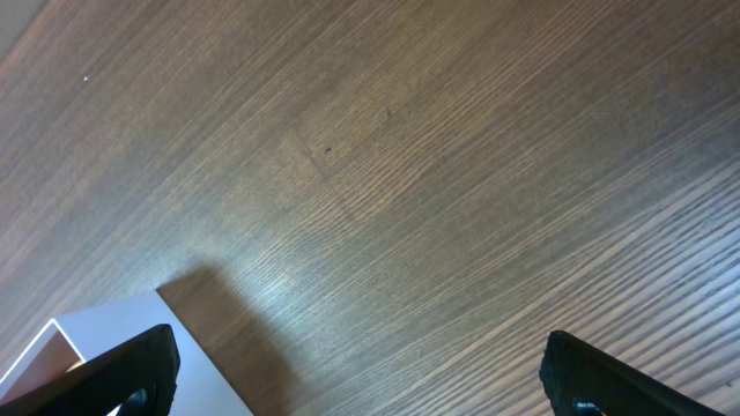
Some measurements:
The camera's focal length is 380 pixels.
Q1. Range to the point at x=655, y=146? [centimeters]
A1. Around 24.8 cm

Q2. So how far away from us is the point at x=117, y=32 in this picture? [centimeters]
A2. Around 36.0 cm

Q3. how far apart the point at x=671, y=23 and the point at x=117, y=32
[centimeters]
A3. Around 46.0 cm

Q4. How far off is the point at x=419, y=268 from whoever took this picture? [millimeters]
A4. Around 288 mm

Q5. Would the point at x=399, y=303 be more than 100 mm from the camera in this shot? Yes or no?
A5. Yes

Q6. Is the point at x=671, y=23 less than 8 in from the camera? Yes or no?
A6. No

